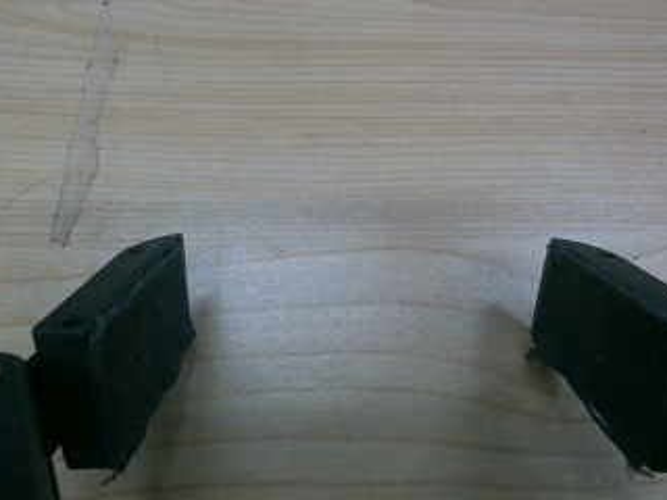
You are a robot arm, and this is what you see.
From where the picture was taken, the surface at (221, 334) is about 135 mm away.
Along the camera's viewing axis, the surface at (46, 90) is 170 mm out.
The depth at the surface at (478, 378) is 133 mm.
From where the picture was taken, the surface at (538, 336) is about 109 mm away.
Between the surface at (1, 26) and the surface at (11, 188), the more distant from the lens is the surface at (1, 26).
The distance from the camera to the surface at (355, 121) is 171 mm.
